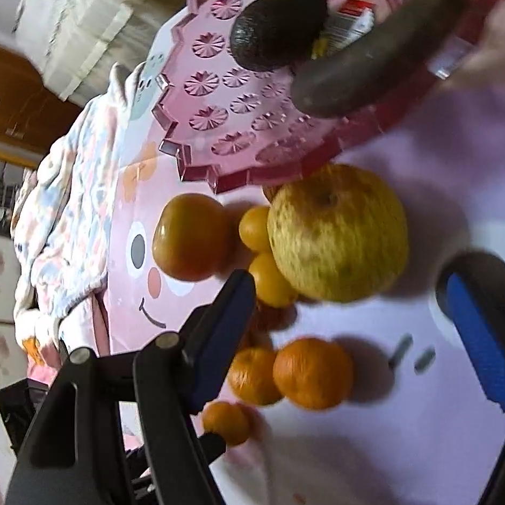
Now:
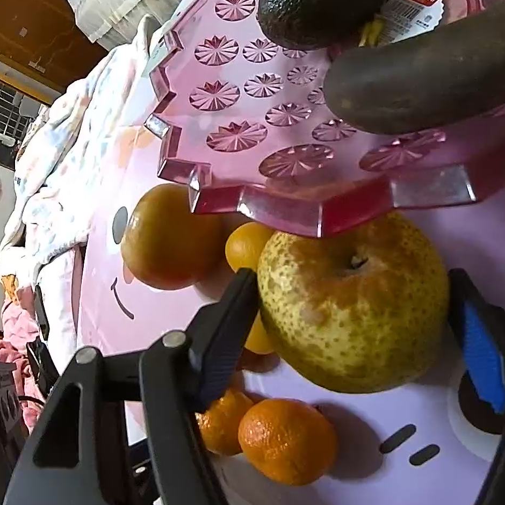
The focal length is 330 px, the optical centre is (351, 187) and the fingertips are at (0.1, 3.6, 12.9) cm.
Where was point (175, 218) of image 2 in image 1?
[194, 217]
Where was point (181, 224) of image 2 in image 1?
[199, 222]
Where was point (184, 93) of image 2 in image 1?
[184, 121]
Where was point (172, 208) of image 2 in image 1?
[190, 209]
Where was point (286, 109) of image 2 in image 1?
[266, 117]
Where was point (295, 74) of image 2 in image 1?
[267, 91]
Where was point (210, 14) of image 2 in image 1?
[190, 54]
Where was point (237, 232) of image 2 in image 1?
[245, 216]
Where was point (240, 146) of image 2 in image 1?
[238, 149]
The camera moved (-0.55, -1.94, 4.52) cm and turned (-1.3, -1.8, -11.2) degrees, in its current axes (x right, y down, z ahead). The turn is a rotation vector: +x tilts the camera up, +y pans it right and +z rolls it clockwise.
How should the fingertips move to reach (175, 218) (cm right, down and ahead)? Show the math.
Match in image 1: (194, 217)
Lens distortion: significant, but it mostly cancels in the depth
Without the rotation = (194, 217) rotated by (1.3, 1.8, 11.2) degrees = (205, 180)
Shift in y = 180 − 218 = -38 px
Pixels from centre = 180 − 187 = -7 px
Depth = (focal length × move down − pixels from centre × move ahead) ÷ shift = (330 × (-1.94) − (-7) × 4.52) ÷ (-38) = (-640.2 − (-31.64)) ÷ (-38) = -608.56 ÷ (-38) = 16.0 cm
Right of the camera ≈ -9.5 cm
Down from the camera ≈ 1.7 cm
Offset = (right, down, depth) − fingertips = (-9.5, 1.7, 16.0) − (0.1, 3.6, 12.9) = (-9.6, -1.9, 3.1) cm
Would closing now pinch that exact spot? no
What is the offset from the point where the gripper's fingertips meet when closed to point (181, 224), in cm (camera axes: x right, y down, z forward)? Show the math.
Match in image 1: (199, 222)
Lens distortion: too large to triangulate
Depth by eye ≈ 15.7 cm
Right of the camera ≈ -9.0 cm
Down from the camera ≈ 2.0 cm
Offset = (right, down, depth) − fingertips = (-9.0, 2.0, 15.7) − (0.1, 3.6, 12.9) = (-9.1, -1.6, 2.8) cm
Would closing now pinch that exact spot? no
